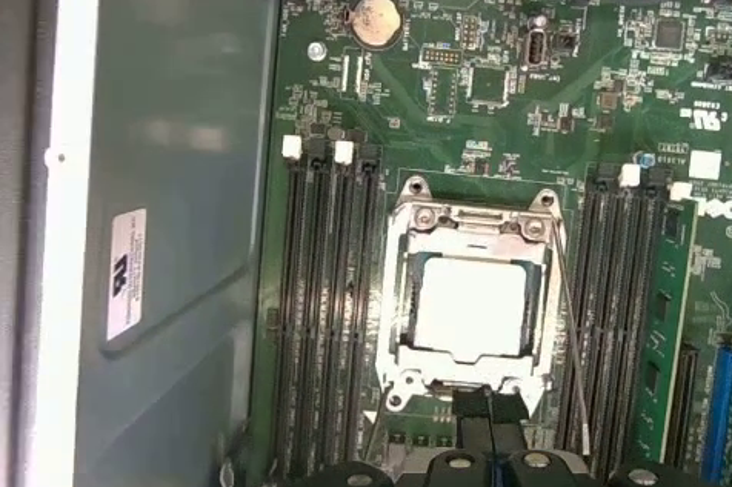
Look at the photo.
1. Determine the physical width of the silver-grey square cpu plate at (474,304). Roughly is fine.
Looks like 2in.
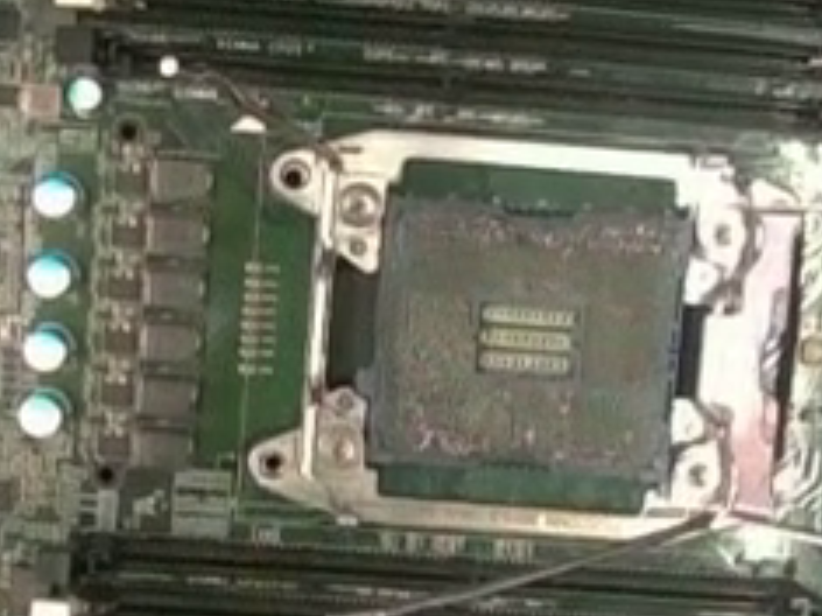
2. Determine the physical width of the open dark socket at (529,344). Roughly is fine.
Looks like 4in.
